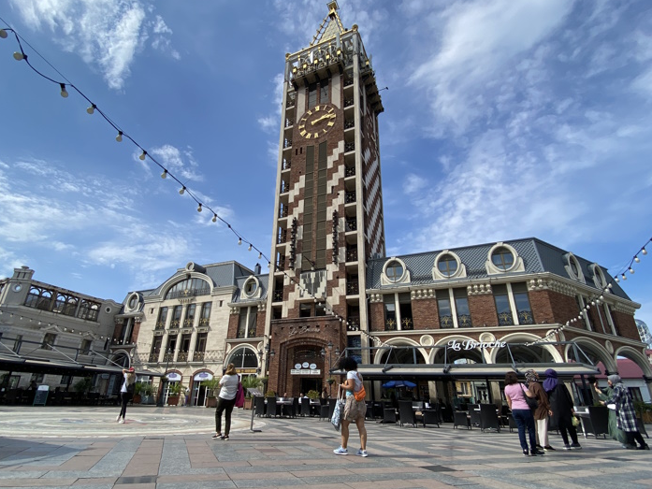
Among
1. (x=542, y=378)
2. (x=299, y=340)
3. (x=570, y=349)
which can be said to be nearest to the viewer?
(x=542, y=378)

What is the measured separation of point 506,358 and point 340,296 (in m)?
12.1

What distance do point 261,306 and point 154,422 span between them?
18.6 meters

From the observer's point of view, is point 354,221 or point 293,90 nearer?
point 354,221

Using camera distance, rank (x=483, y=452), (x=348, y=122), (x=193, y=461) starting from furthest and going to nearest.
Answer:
(x=348, y=122) → (x=483, y=452) → (x=193, y=461)

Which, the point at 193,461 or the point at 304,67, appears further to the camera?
the point at 304,67

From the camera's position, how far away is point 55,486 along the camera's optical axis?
341cm

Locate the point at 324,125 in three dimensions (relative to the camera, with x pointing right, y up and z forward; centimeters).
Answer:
(-24, 1092, 3344)

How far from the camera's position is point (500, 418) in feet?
53.3

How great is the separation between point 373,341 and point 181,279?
21.5 m

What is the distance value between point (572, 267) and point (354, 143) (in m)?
19.0

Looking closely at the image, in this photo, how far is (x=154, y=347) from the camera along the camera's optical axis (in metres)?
34.3

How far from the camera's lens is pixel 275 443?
770cm

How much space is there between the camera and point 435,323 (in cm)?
2381

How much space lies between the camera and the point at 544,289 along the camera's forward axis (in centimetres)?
2232

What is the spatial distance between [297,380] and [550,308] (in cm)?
1702

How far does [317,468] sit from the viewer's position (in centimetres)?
506

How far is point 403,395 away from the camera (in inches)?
911

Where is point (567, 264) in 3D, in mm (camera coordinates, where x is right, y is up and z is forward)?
(16195, -1340, 25057)

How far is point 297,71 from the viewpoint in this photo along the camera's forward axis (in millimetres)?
36215

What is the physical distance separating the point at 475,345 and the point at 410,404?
22.1 ft

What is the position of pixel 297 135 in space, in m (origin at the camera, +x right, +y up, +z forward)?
(-2.82, 10.41, 34.42)

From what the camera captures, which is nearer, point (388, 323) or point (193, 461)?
point (193, 461)
